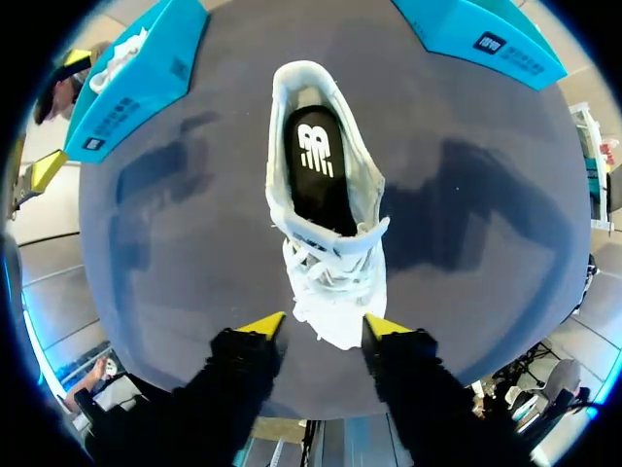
The point at column 289, row 401 sits 29 cm from the camera.
The point at column 191, row 224 sits 25 cm from the camera.
The point at column 313, row 263 sits 16 cm from the camera.
The point at column 176, row 249 sits 26 cm from the camera.
The point at column 195, row 157 sits 24 cm from the camera.
The point at column 267, row 146 sits 23 cm from the camera.
In camera coordinates, the point at column 281, row 277 has a depth of 25 cm.
The estimated distance from the point at column 191, row 224 to the point at column 195, row 157 is 10 cm.
